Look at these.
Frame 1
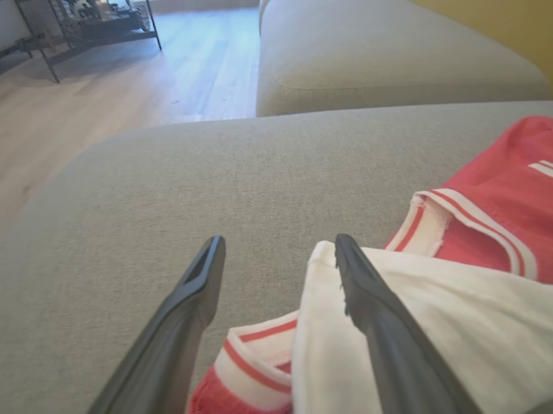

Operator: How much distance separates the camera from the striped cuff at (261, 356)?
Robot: The depth is 11.6 cm.
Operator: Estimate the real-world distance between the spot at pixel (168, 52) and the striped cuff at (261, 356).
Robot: It's about 221.0 cm.
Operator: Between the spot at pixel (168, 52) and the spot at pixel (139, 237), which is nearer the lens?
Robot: The spot at pixel (139, 237), it seems.
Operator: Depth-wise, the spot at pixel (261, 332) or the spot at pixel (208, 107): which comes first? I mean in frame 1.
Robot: That would be the spot at pixel (261, 332).
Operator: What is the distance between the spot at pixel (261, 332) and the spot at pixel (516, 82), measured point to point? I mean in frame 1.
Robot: I'd say 64.1 cm.
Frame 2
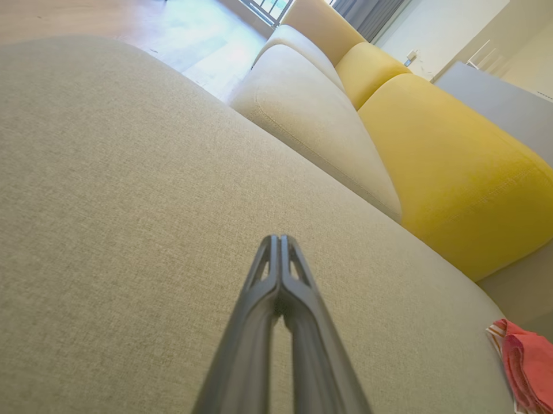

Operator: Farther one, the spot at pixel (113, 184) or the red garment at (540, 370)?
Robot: The red garment at (540, 370) is further away.
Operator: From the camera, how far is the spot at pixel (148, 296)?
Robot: The depth is 17.4 cm.
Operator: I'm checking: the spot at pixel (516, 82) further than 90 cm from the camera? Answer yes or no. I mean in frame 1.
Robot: no
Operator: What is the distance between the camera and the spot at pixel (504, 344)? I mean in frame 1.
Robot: 9.8 cm or so.
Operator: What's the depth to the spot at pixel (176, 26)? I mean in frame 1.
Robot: Around 253.4 cm.
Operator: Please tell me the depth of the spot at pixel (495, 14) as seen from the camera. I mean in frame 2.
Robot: Maybe 153.1 cm.
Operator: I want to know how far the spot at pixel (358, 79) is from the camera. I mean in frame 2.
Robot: About 188.5 cm.
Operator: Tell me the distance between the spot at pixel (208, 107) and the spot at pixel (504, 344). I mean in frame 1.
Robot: Approximately 130.3 cm.
